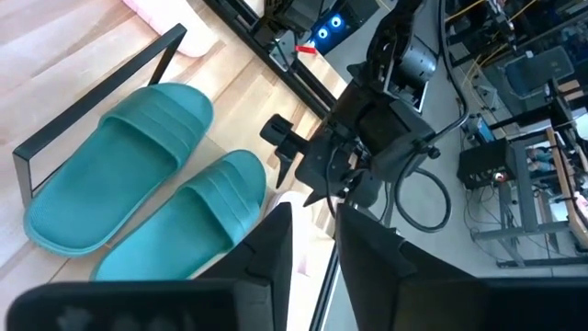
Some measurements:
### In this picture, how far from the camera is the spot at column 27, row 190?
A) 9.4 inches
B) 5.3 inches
A)

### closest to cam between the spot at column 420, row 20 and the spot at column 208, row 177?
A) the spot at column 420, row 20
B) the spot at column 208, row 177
A)

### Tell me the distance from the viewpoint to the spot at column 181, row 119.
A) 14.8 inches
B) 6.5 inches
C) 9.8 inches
A)

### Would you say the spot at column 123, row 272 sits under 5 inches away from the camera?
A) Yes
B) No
B)

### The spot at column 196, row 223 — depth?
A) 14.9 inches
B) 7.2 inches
A)

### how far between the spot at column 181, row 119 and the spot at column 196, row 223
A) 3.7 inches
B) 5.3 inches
B)

